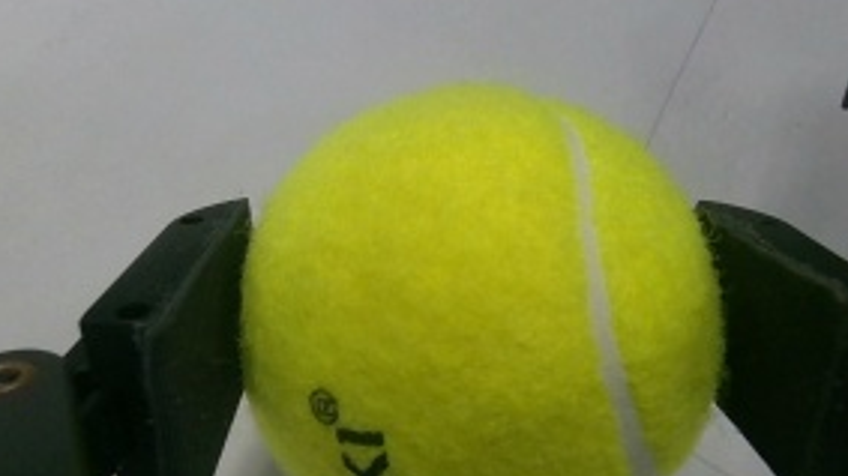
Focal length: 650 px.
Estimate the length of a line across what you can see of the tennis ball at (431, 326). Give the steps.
Actual size ≈ 6.4 cm
Endpoints: (244, 326), (720, 326)
Size in pixels = 720 - 244 = 476 px
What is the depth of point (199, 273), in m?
0.09
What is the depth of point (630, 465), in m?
0.08
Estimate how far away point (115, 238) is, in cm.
14.5
